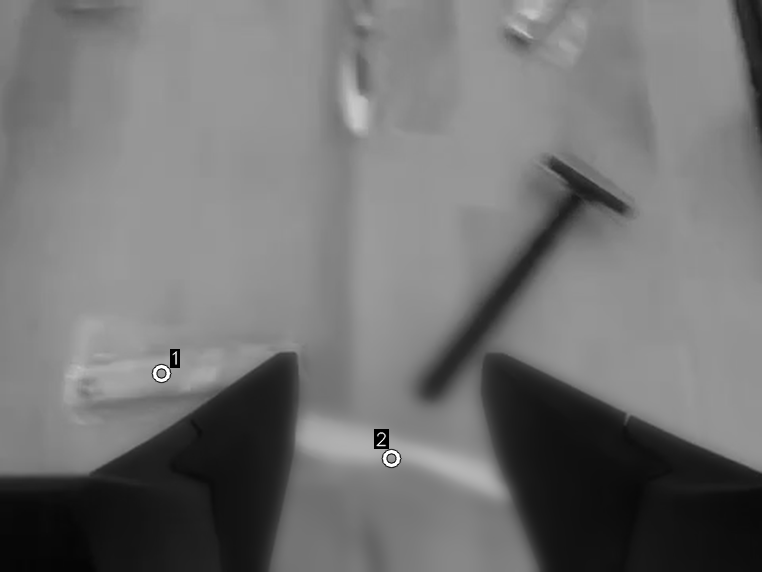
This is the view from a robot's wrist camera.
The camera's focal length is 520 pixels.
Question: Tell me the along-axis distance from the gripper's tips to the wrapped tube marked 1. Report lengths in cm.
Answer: Ignoring sideways offset, the wrapped tube marked 1 is ahead of the fingertips along the gripper's axis by 5.6 centimetres.

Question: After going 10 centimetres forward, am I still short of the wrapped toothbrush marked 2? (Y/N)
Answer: N.

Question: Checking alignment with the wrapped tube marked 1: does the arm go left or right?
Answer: Aligning the TCP with the wrapped tube marked 1 requires a shift to the left.

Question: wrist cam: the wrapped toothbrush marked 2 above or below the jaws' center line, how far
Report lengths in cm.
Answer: The gripper's vertical error to the wrapped toothbrush marked 2, expressed in its own frame, is 5.4 centimetres down.

